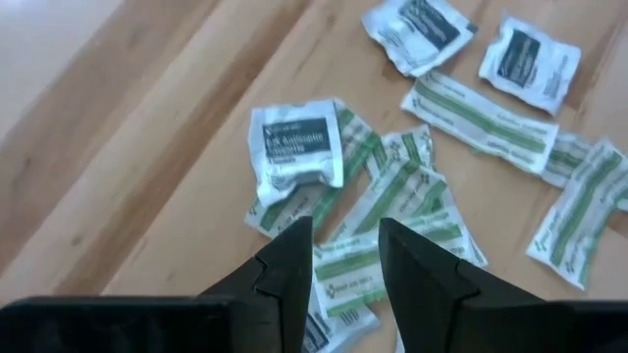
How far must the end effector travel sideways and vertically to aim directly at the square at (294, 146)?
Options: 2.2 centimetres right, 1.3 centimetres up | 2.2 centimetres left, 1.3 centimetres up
2.2 centimetres left, 1.3 centimetres up
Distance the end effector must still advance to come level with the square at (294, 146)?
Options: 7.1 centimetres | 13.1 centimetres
7.1 centimetres
